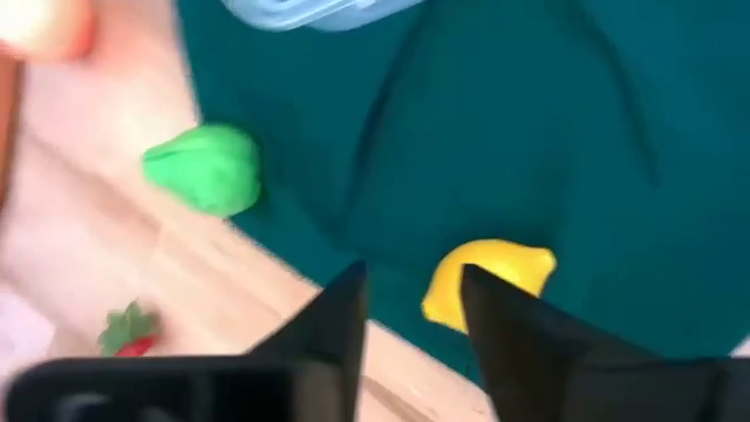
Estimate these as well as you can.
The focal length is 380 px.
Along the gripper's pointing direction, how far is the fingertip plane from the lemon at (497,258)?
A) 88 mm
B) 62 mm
B

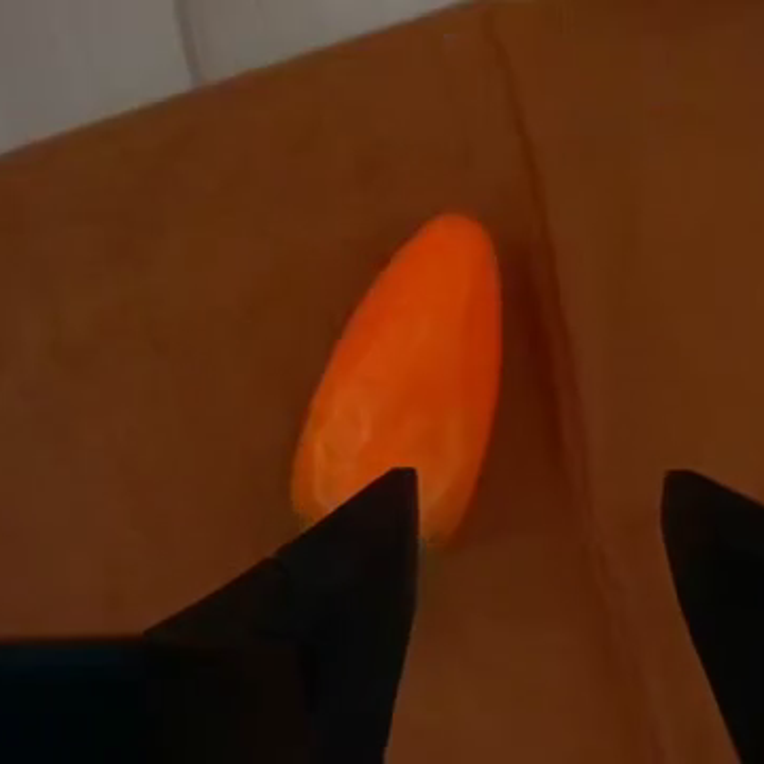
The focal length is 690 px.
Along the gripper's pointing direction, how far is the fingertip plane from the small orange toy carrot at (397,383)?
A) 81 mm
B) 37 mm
B

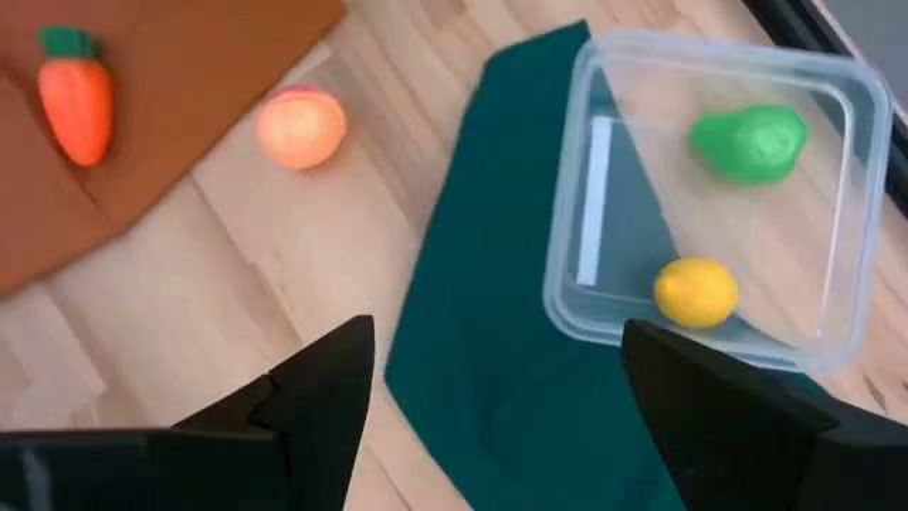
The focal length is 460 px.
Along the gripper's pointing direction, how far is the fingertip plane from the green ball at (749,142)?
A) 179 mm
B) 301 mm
A

